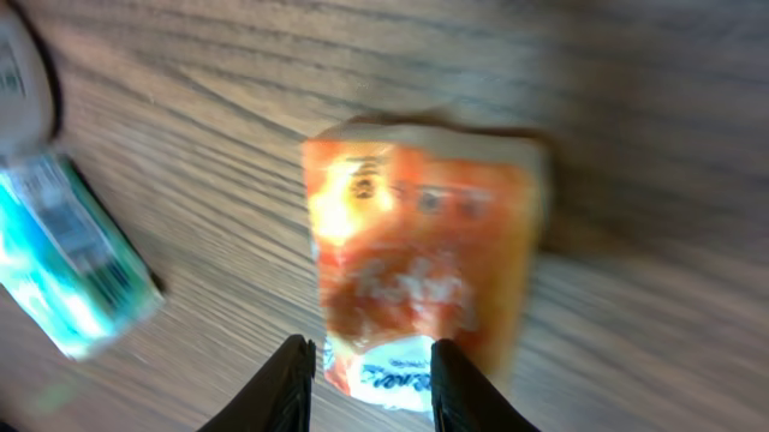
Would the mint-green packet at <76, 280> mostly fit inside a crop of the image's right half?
No.
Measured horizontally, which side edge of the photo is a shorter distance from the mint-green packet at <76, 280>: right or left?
Left.
